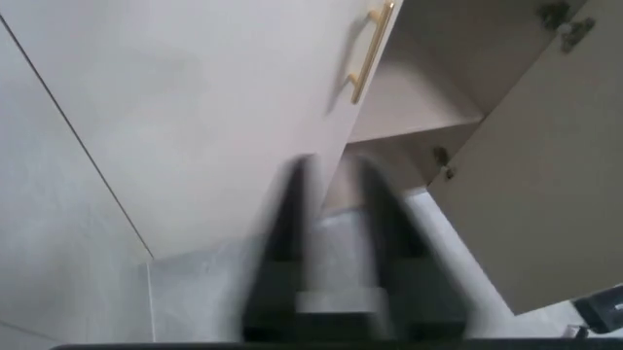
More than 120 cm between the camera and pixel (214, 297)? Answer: no
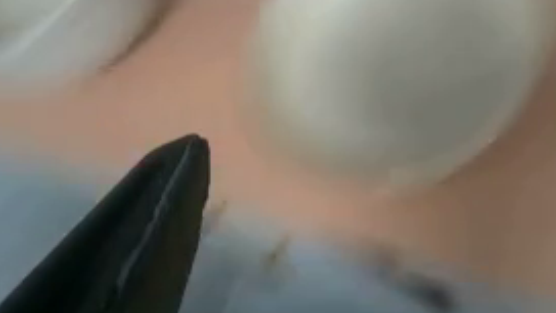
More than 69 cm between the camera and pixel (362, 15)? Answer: no
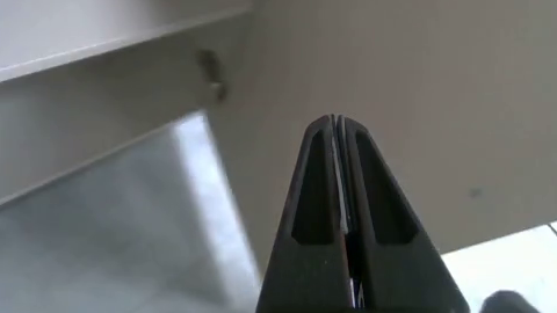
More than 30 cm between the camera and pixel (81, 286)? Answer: yes
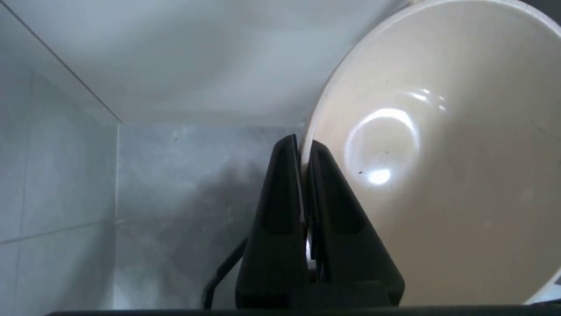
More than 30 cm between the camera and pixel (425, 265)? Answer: no
